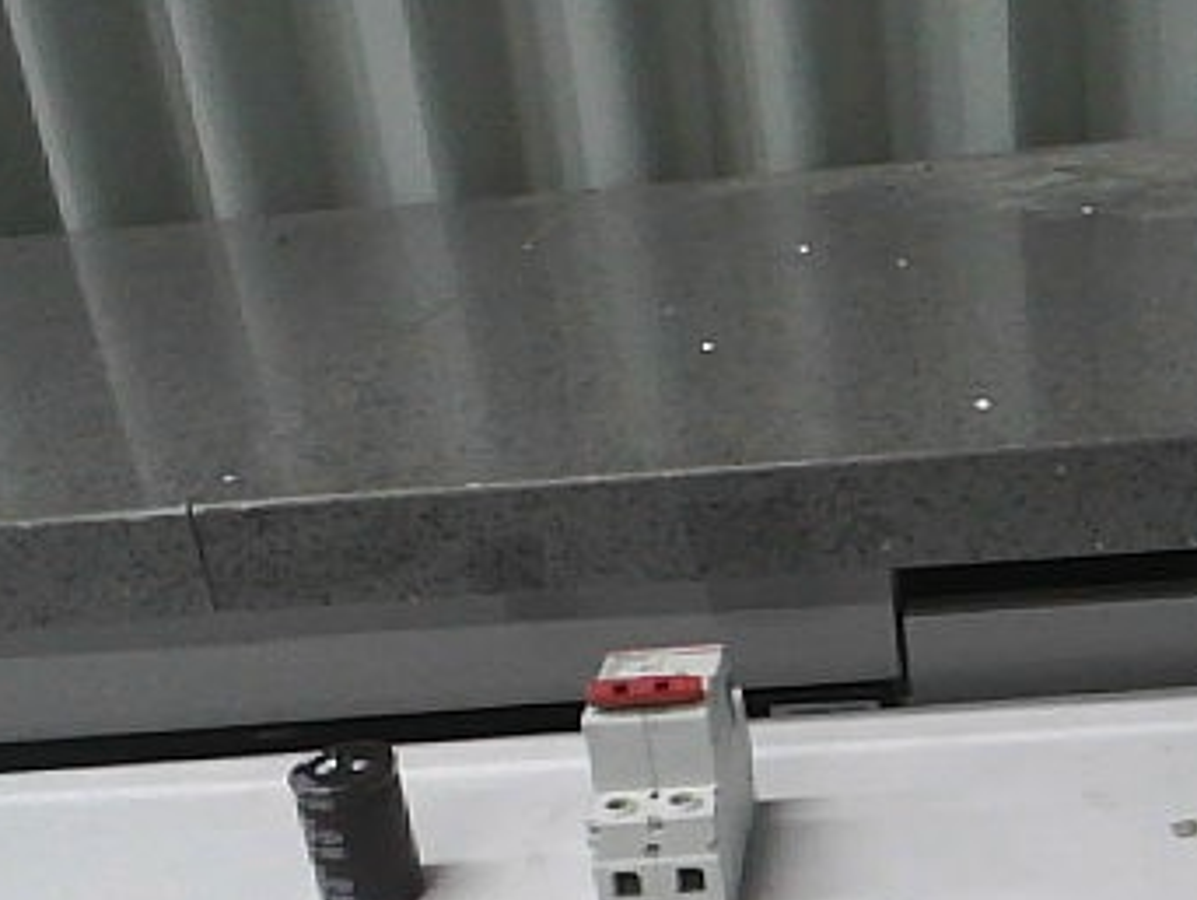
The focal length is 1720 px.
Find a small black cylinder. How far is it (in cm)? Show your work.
Position in the image: (348, 793)
Endpoints: (309, 845), (408, 821)
Apparent size = sqrt((408 - 309)**2 + (845 - 821)**2) = 102 px
Actual size ~ 2.8 cm
Distance = focal length * actual size / apparent size = 1720 * 2.8 / 102 = 47.2 cm
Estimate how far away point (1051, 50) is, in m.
1.050
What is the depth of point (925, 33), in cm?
105.0
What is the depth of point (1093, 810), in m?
0.523
